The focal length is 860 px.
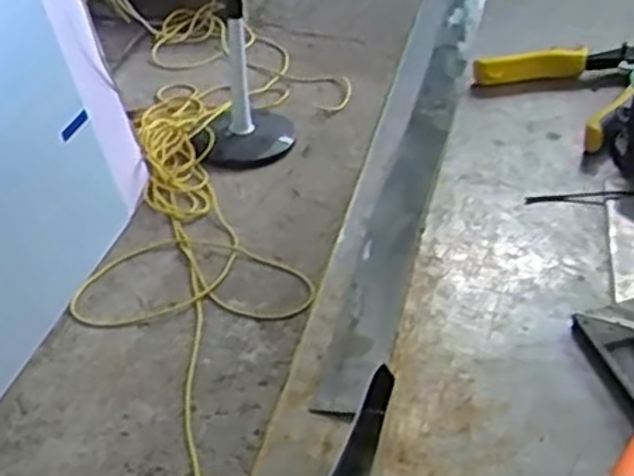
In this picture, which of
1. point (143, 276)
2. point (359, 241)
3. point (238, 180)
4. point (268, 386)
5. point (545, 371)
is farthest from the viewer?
point (238, 180)

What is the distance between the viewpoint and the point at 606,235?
59.9cm

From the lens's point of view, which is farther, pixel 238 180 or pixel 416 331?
pixel 238 180

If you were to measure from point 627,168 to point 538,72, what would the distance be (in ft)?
0.56

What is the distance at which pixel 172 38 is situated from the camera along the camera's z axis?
2.74m

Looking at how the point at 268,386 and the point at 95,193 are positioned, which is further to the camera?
the point at 95,193

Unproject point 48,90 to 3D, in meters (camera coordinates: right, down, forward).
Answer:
(-0.566, -0.310, 1.826)

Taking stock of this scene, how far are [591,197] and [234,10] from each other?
5.407ft

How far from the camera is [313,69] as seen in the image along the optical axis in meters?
2.74

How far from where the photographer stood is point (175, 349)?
5.406 feet

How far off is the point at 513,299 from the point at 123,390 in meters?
1.13

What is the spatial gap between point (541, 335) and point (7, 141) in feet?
5.43

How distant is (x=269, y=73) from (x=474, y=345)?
2.17m

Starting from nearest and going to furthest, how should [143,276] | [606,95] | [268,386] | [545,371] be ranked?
1. [545,371]
2. [606,95]
3. [268,386]
4. [143,276]

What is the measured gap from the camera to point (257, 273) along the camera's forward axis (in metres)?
1.83

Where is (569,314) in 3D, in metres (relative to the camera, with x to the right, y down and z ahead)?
(0.159, 0.048, 0.538)

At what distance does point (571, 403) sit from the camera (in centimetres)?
48.0

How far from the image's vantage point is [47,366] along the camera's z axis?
1601mm

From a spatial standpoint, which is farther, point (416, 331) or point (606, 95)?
point (606, 95)

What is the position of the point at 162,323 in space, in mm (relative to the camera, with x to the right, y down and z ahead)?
(-306, 169, 1707)

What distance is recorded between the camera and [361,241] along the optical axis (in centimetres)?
61.0

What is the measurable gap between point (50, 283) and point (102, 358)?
0.41m

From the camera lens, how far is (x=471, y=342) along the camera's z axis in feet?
1.73
